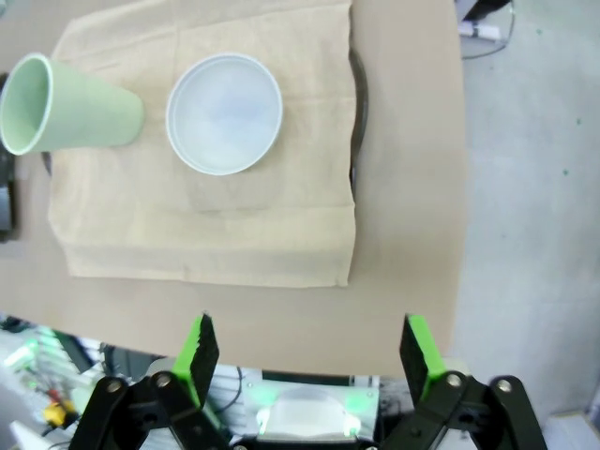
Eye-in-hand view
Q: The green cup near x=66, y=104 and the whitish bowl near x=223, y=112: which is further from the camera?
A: The whitish bowl.
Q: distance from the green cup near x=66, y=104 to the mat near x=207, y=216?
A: 7.4 inches.
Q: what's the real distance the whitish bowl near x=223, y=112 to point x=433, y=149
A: 8.7 inches.
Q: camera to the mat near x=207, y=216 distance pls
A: 14.0 inches.
